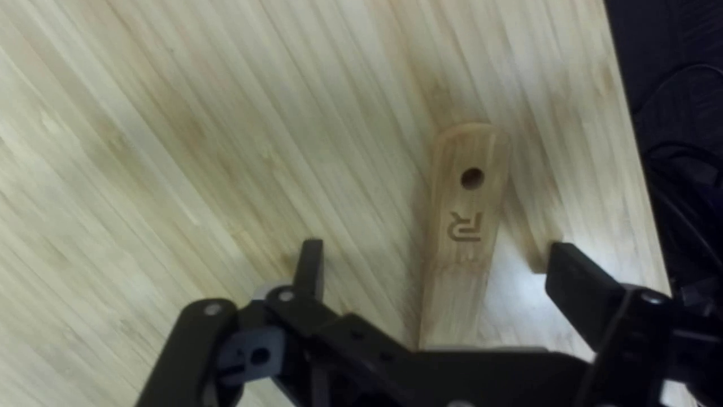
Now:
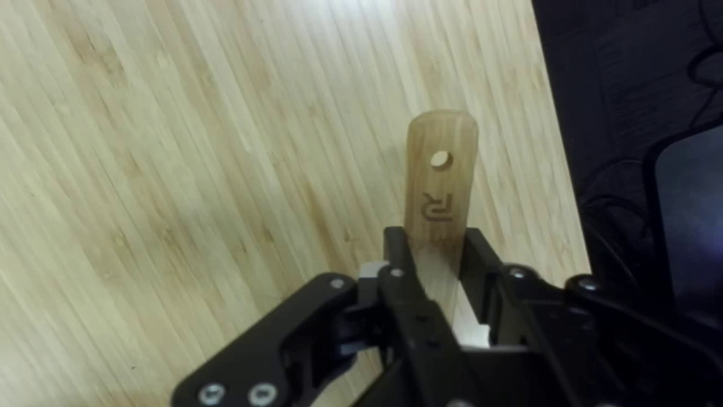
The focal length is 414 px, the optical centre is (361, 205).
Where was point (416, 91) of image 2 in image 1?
[415, 121]
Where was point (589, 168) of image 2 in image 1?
[642, 77]
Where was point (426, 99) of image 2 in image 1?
[431, 129]
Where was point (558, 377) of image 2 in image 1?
on the gripper
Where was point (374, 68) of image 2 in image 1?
[349, 96]
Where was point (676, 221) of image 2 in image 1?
out of view
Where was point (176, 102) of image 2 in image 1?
[85, 174]
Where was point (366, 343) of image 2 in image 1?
on the gripper
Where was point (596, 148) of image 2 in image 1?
[651, 53]
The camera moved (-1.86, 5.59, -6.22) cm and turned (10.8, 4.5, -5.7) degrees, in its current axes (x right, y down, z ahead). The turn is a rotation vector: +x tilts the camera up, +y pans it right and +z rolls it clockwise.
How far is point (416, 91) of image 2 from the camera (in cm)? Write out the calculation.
Same point in image 1: (415, 121)
Lens distortion: small
With the camera's turn undone = (415, 121) rotated by (-10.8, -4.5, 5.7) degrees = (385, 204)
Parallax in y = 204 − 91 = 113 px
Pixels from centre = 204 − 205 = -1 px
Depth = (focal length × move down − pixels from centre × move ahead) / parallax = (414 × 5.59 − (-1) × (-6.22)) / 113 = (2314.26 − 6.22) / 113 = 2308.04 / 113 = 20.4 cm
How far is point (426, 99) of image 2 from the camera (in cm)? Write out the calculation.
Same point in image 1: (431, 129)
Lens distortion: small
With the camera's turn undone = (431, 129) rotated by (-10.8, -4.5, 5.7) degrees = (400, 214)
Parallax in y = 214 − 99 = 115 px
Pixels from centre = 214 − 205 = 9 px
Depth = (focal length × move down − pixels from centre × move ahead) / parallax = (414 × 5.59 − 9 × (-6.22)) / 115 = (2314.26 − (-55.98)) / 115 = 2370.24 / 115 = 20.6 cm
